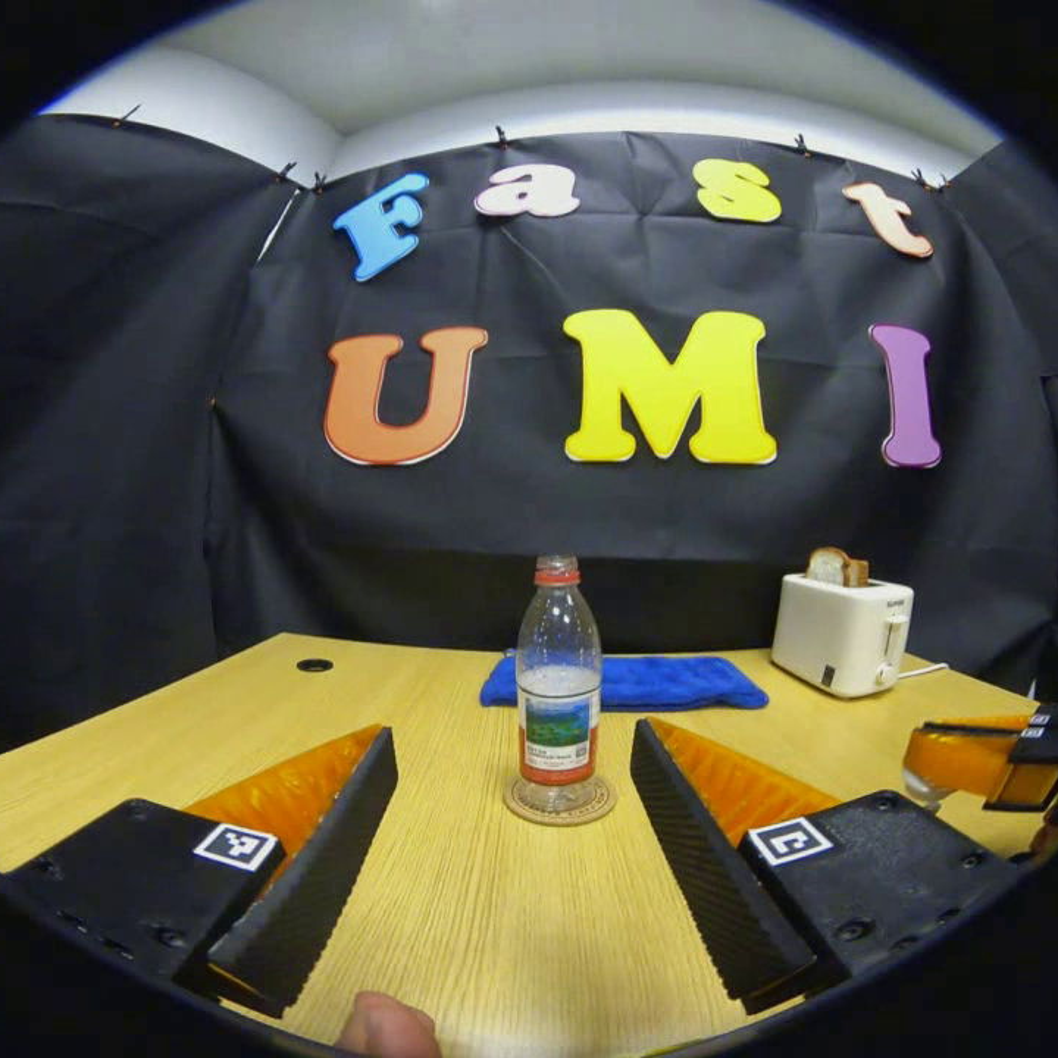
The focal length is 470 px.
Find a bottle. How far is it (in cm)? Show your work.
Position in the image: (559, 641)
Endpoints: (517, 684), (598, 684)
Size in the image = 598 - 517 = 81 px
Physical size ≈ 5.2 cm
Depth = focal length × physical size / size in the image = 470 × 5.2 / 81 = 30.2 cm
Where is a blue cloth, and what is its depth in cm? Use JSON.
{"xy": [650, 685], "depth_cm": 51.9}
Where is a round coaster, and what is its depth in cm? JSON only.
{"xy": [598, 805], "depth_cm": 29.0}
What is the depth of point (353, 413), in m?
0.750
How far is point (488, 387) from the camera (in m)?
0.721
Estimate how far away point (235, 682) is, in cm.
48.4
